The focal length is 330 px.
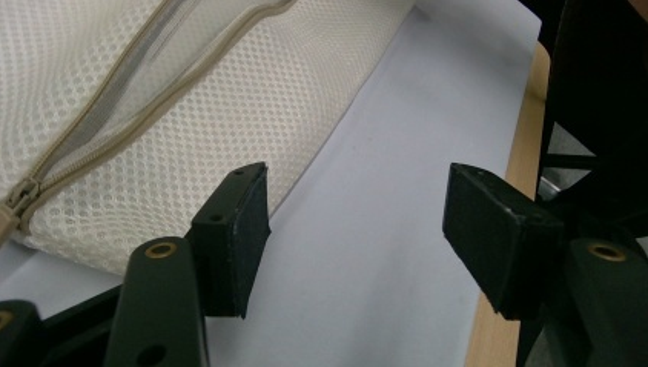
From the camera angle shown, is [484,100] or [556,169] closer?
[484,100]

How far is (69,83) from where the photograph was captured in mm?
121

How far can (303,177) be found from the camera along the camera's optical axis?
17.0 centimetres

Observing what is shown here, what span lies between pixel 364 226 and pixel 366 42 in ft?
0.415

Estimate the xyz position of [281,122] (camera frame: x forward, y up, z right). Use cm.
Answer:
(16.8, 3.1, -2.1)

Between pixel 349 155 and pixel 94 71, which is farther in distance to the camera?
pixel 349 155

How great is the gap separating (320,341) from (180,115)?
0.116 meters

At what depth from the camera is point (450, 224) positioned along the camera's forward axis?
10.5 centimetres

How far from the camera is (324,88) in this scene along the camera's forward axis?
0.608ft

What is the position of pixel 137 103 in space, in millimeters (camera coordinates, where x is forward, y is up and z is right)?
(137, 33, -77)

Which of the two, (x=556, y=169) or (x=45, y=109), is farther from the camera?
(x=556, y=169)

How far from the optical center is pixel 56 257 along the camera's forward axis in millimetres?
118

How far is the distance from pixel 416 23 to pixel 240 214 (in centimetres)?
24.6

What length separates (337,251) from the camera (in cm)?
16.1

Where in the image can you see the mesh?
(229,97)

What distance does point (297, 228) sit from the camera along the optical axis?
0.516ft

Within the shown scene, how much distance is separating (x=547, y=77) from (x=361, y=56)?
23.2cm

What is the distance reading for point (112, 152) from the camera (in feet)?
0.417
